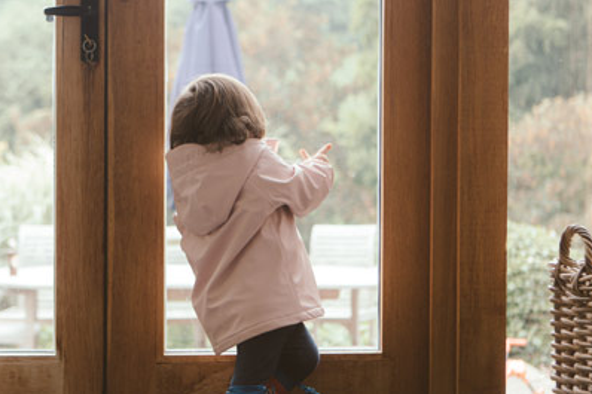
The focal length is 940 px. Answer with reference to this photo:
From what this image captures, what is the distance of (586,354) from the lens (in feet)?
7.26

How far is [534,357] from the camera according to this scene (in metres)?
2.60

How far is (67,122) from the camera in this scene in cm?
238

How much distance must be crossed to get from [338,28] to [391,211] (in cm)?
50

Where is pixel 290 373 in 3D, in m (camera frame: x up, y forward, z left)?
(-0.44, 2.35, 0.01)

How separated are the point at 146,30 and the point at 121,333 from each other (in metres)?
0.79

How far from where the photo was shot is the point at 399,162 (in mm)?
2506

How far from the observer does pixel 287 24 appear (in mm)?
2483

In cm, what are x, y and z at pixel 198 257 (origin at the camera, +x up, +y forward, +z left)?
(-15, 226, 24)

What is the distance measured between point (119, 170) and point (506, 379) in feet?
3.78

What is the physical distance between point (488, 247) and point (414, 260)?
19cm

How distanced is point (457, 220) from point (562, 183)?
332 mm

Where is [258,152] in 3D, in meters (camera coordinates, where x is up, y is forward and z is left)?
(0.11, 2.24, 0.09)

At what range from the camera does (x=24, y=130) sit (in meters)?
2.40

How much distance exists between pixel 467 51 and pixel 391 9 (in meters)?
0.22

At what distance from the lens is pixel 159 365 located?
2.43 meters

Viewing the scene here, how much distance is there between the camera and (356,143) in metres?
2.52

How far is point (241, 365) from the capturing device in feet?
7.36
